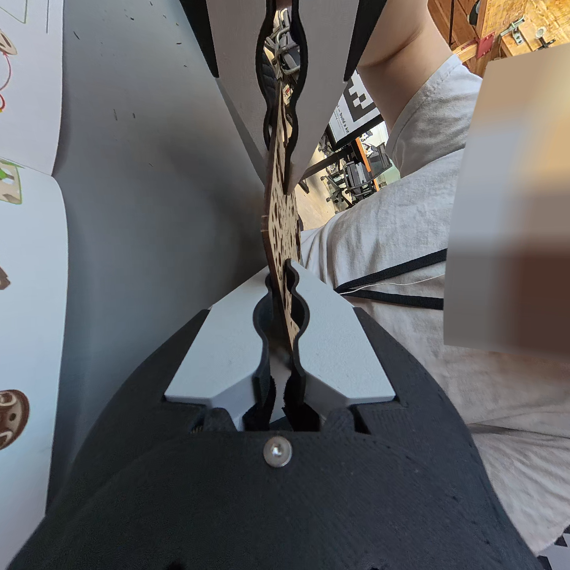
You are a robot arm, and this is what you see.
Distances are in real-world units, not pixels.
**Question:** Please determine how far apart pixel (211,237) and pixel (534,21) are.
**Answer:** 648 cm.

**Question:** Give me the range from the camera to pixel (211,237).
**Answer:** 17 cm.

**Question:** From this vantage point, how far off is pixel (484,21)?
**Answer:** 364 cm.

